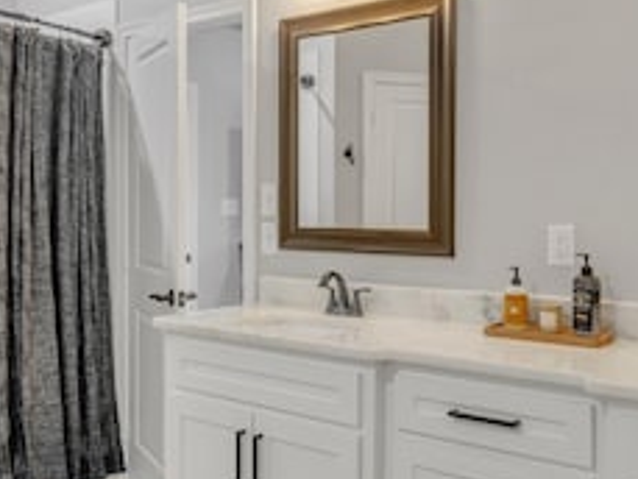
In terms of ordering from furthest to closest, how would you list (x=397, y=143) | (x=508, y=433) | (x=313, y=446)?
1. (x=397, y=143)
2. (x=313, y=446)
3. (x=508, y=433)

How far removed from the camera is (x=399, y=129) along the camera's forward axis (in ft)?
8.51

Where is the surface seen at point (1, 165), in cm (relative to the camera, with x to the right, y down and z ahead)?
(-130, -30, 308)

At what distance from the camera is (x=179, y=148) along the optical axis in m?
2.90

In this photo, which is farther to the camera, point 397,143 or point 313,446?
point 397,143

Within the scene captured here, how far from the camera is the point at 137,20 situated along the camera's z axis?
338cm

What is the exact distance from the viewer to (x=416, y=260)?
2580 mm

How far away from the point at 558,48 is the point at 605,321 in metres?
0.80

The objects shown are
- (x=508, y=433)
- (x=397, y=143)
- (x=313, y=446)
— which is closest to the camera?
(x=508, y=433)

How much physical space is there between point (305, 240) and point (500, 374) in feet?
3.87

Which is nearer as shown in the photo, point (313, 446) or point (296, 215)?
point (313, 446)

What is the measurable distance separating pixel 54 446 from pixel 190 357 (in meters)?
1.19

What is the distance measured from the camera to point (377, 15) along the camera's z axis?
2608 mm

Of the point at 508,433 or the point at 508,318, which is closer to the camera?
the point at 508,433

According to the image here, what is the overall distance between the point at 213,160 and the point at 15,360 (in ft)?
3.85

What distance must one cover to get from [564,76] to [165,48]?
5.32ft

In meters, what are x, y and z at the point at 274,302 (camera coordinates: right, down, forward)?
(-0.17, 0.24, 2.95)

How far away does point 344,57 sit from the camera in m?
2.71

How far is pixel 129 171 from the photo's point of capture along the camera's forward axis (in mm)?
3429

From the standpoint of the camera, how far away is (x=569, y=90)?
222 centimetres

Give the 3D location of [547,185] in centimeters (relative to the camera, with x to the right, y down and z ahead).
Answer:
(68, -17, 227)

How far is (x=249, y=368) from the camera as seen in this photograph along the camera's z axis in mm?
2292

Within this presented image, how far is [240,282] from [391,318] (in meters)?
0.90
